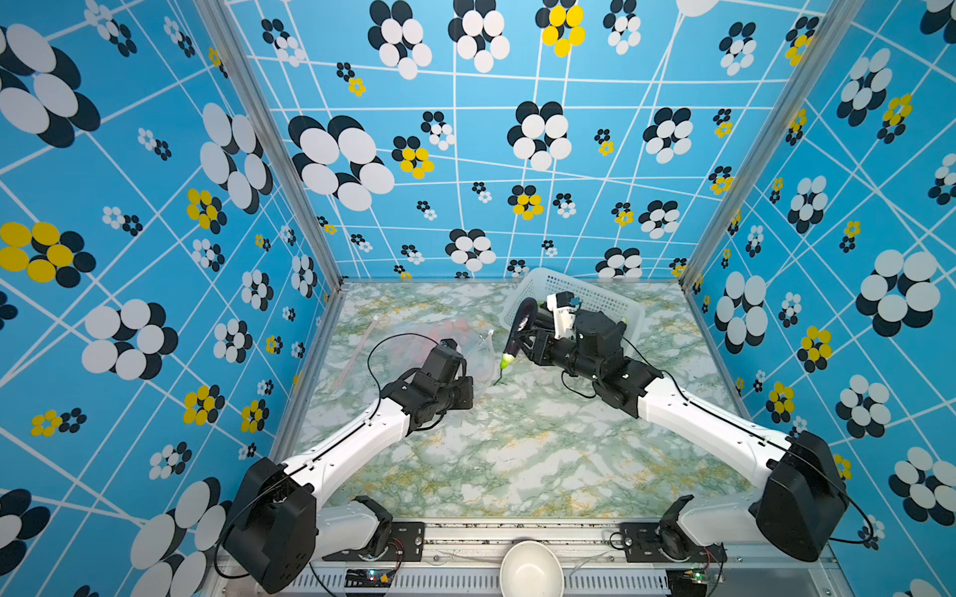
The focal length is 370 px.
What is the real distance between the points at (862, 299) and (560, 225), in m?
0.682
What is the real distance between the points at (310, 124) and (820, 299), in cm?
120.0
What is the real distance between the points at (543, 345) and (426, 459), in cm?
42.4
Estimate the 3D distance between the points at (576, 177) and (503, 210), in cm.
22.2
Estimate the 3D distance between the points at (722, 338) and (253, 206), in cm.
130.3
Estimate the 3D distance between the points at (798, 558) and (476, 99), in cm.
97.2
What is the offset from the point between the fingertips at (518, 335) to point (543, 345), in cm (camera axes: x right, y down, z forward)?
3.9, 1.2, -10.2
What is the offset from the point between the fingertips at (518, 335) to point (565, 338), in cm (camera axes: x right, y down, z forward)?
8.6, 0.2, -7.0
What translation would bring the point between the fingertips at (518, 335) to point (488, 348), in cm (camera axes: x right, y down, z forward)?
-6.5, 4.0, 10.4
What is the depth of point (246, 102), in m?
0.804
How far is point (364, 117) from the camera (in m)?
0.871
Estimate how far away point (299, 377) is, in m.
1.057
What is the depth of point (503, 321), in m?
0.999
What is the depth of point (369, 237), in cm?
114.2
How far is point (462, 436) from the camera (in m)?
0.897
